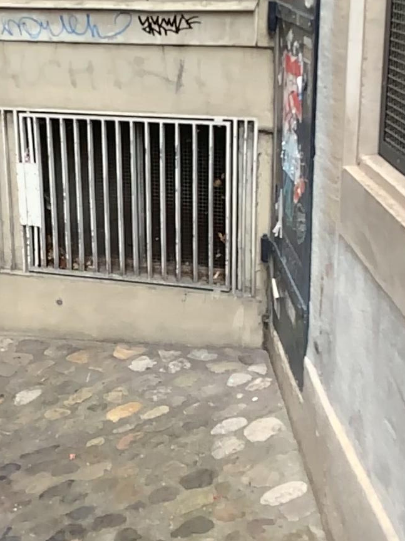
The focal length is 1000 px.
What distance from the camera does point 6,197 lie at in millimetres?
3542

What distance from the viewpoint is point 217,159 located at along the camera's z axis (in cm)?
337

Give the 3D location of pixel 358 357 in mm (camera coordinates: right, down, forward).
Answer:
(330, 183, 2155)

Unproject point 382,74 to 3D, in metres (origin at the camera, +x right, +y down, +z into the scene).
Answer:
(0.37, -0.40, 2.07)

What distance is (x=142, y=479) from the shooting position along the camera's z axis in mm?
2750

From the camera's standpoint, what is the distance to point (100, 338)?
359 cm

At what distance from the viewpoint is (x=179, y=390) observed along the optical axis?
3.21 m

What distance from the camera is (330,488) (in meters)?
2.40

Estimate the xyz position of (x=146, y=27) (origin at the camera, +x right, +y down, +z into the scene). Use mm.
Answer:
(-177, -778, 3178)

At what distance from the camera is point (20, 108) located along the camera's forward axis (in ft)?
11.1

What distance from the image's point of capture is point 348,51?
2134 millimetres

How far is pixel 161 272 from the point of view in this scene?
3541 millimetres
